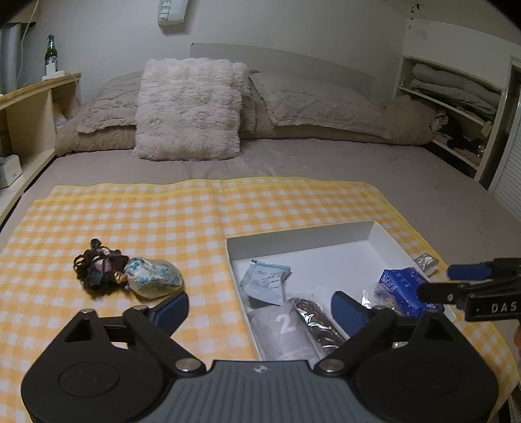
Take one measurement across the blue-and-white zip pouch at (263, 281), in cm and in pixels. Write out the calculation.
Actual span ≈ 6.3 cm
Endpoints: (242, 277), (282, 286)
Span in pixels = √((282 − 242)² + (286 − 277)²) = 41 px
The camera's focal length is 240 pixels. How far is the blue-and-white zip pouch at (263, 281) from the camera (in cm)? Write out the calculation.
Distance from the camera = focal length × actual span ÷ span in pixels = 240 × 6.3 ÷ 41 = 36.9 cm
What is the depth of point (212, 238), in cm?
45.8
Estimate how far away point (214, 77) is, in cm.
64.3
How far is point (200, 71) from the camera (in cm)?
62.9
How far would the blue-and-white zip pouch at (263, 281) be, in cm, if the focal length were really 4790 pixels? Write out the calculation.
Distance from the camera = focal length × actual span ÷ span in pixels = 4790 × 6.3 ÷ 41 = 736.0 cm
